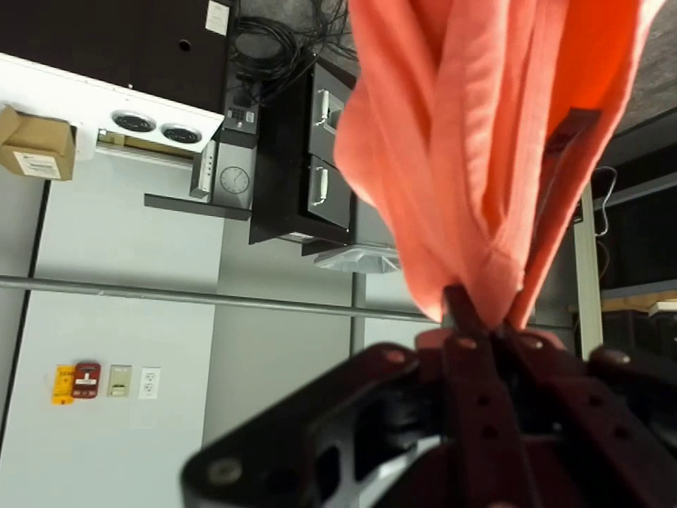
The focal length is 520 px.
Measure how far the orange-pink fabric shirt seen at x=479, y=162 and the paper label seen at x=37, y=165 are from each other.
[A] 8.1 m [B] 2.1 m [C] 1.1 m [D] 4.1 m
[B] 2.1 m
Not the pixel distance, the real one: how far is pixel x=199, y=435 from pixel x=192, y=232?
[A] 1.9 m [B] 0.9 m [C] 3.8 m [D] 0.5 m
[B] 0.9 m
Quick check: how far is pixel x=238, y=152 from pixel x=391, y=408?
[A] 2.3 m [B] 1.4 m
[A] 2.3 m
Estimate the distance from the camera to pixel x=248, y=188.
[A] 1.4 m [B] 0.5 m [C] 2.3 m [D] 0.8 m
[C] 2.3 m
I need to know if pixel x=60, y=363 is closer than 1 m to the camera.
[A] No [B] Yes
[A] No
Camera-to-paper label seen at x=37, y=165 range?
[A] 5.3 m [B] 1.9 m [C] 3.2 m [D] 8.7 m
[B] 1.9 m
